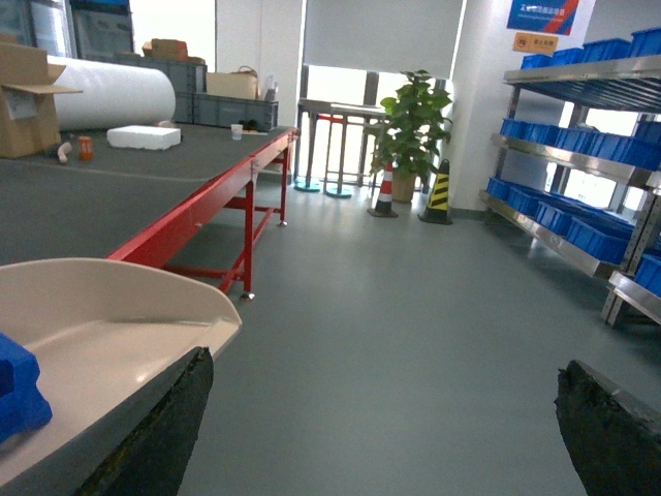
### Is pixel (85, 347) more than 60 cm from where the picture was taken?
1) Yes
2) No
2

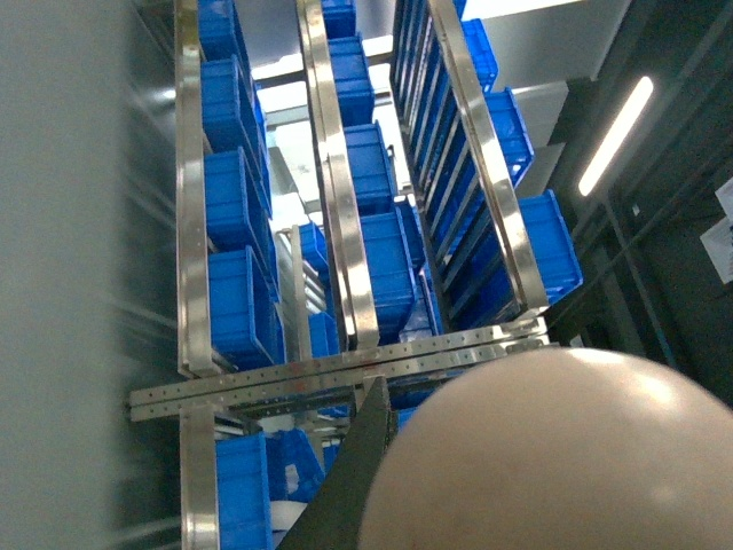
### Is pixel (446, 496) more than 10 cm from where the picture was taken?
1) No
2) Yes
1

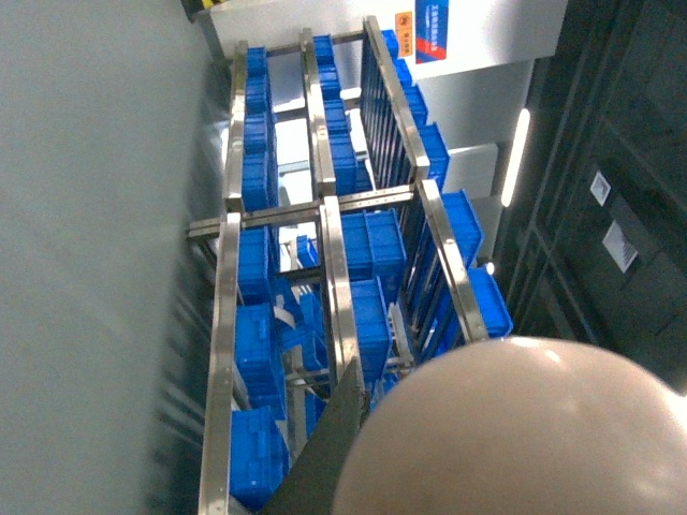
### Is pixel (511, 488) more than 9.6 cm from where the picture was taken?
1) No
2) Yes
1

